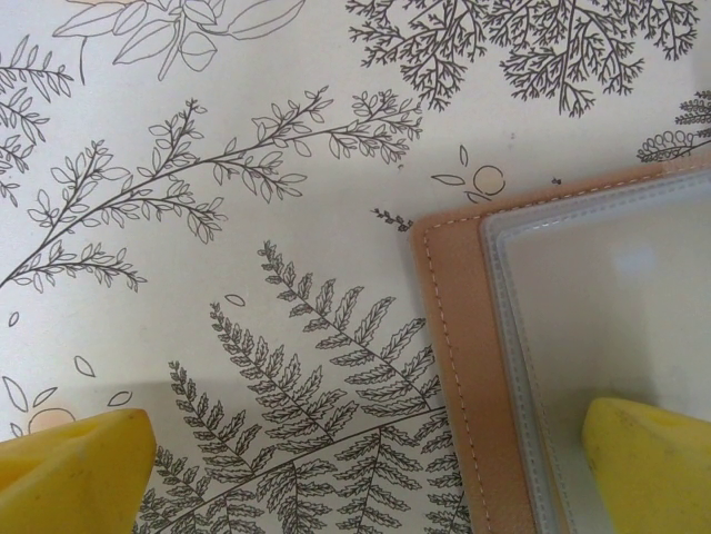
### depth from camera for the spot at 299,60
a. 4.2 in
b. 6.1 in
a

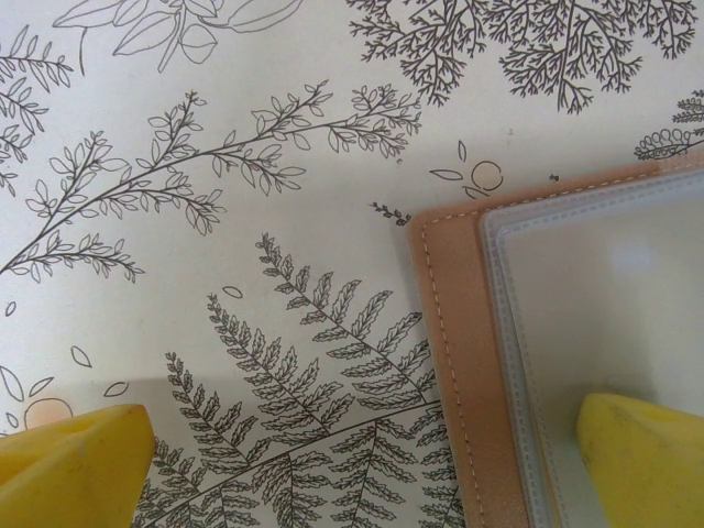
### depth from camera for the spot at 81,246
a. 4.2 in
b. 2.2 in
a

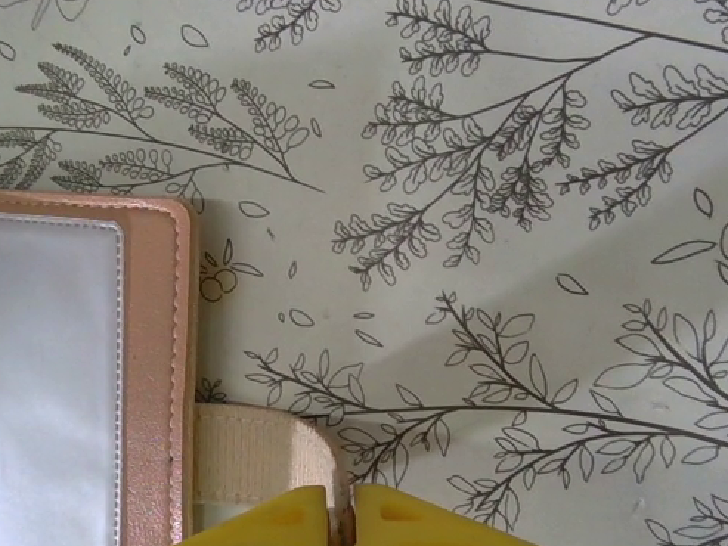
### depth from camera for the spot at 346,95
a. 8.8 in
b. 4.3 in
b

